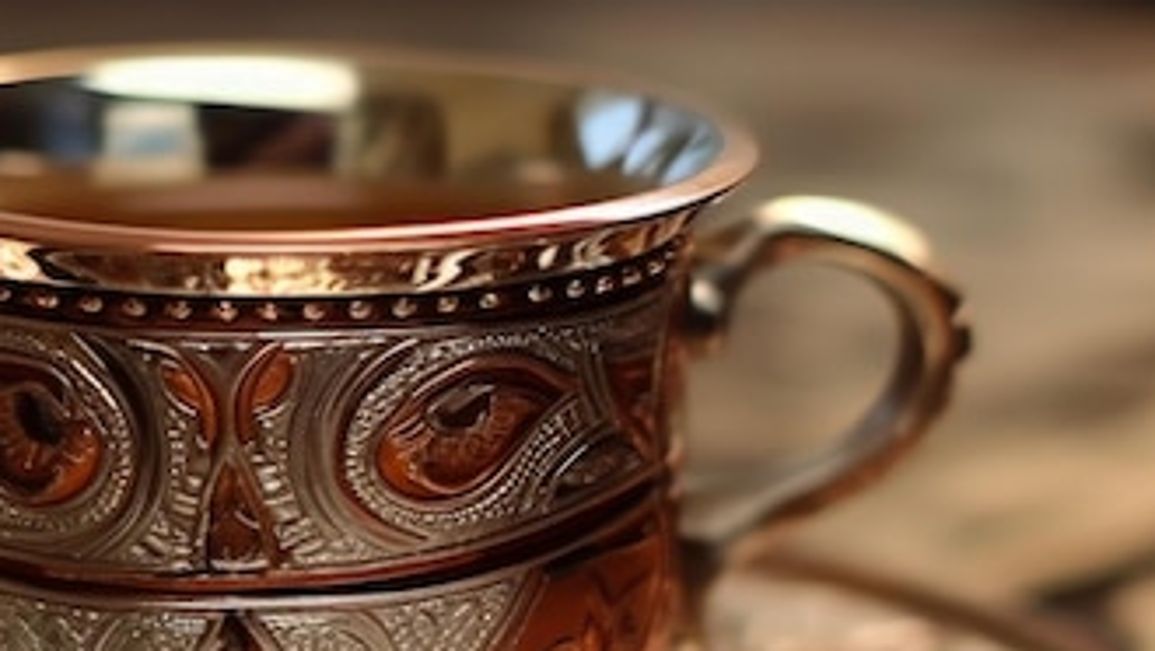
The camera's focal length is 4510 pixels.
**Question:** How far is the cup handle at 894,397 from me, looking through this camera? In centimeters, please.
**Answer:** 32.8cm

**Question:** So how far away from us is the ornate metal cup at 302,435 in this picture? In centimeters, please.
**Answer:** 29.2cm

**Question:** Given the surface at 1086,568 and the surface at 36,292, return the one closer to the camera.
**Answer:** The surface at 36,292

**Question:** camera to the surface at 467,138 distance pls
In centimeters, please.
**Answer:** 33.5cm

